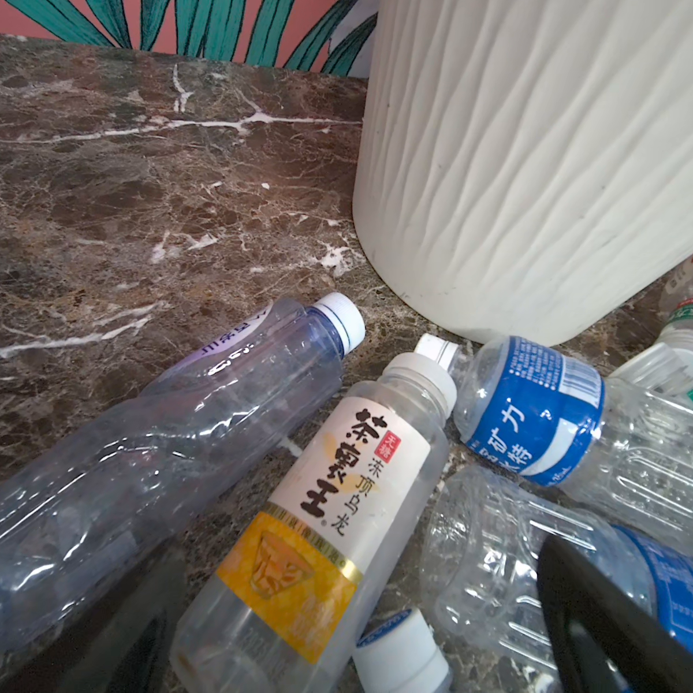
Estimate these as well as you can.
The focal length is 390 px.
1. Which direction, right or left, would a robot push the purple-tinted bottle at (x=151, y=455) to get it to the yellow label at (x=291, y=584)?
Right.
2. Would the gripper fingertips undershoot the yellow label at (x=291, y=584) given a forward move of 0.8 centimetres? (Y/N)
Y.
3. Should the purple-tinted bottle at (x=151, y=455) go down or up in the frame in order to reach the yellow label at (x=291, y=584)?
Down.
